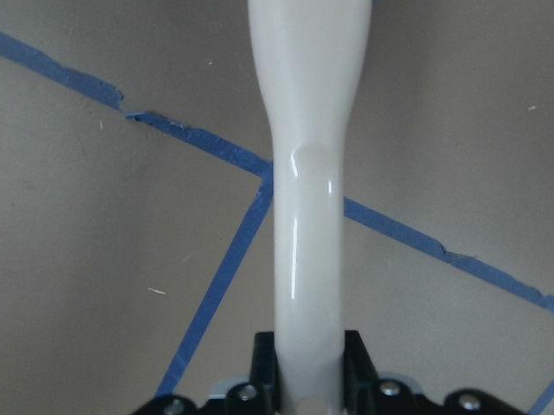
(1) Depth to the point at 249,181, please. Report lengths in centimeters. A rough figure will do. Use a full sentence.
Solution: The point at 249,181 lies at roughly 21 centimeters from the camera.
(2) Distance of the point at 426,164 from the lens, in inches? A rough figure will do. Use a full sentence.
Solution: From the lens, the point at 426,164 is about 9 inches away.
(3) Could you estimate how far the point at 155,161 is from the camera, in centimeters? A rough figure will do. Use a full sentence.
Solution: The distance from the camera to the point at 155,161 is 21 centimeters.
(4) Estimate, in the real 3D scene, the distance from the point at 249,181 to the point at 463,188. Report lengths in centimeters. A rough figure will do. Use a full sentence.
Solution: The estimated distance from the point at 463,188 to the point at 249,181 is 12 centimeters.
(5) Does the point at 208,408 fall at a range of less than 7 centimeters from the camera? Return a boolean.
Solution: False
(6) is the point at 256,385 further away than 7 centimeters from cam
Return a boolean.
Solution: True
